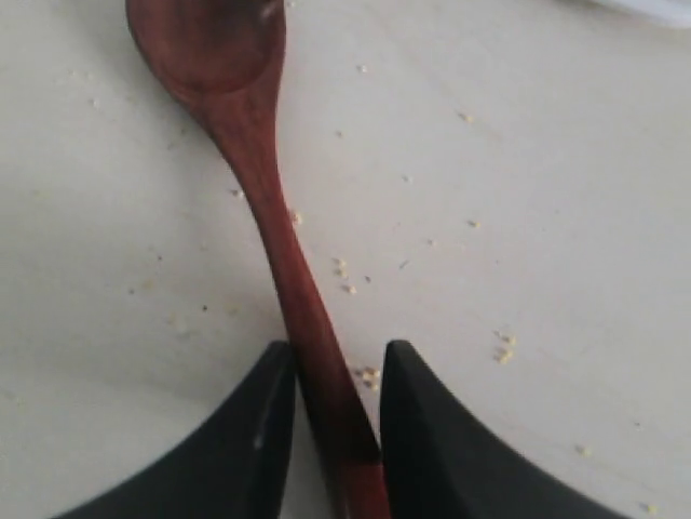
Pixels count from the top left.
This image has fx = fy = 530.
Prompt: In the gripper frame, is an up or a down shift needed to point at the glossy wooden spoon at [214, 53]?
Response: up

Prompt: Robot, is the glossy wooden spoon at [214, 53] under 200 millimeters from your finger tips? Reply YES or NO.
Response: YES

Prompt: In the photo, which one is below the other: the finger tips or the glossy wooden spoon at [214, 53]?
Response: the finger tips

